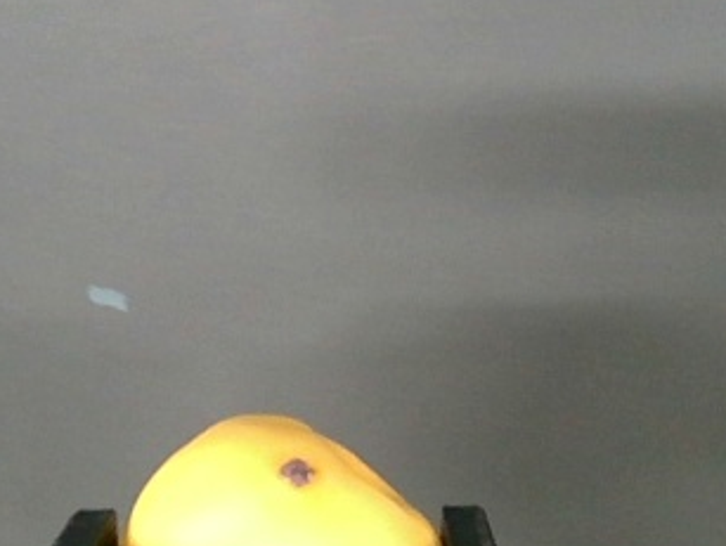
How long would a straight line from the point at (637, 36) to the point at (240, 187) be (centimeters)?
12.8 cm or so.

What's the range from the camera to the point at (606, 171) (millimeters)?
I'd estimate 280 mm.

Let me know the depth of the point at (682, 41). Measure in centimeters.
26.6 cm or so.

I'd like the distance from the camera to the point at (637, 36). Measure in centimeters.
The point at (637, 36) sits about 26.7 cm away.

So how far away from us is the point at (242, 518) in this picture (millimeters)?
I'd estimate 143 mm.

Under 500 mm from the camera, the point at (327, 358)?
Yes

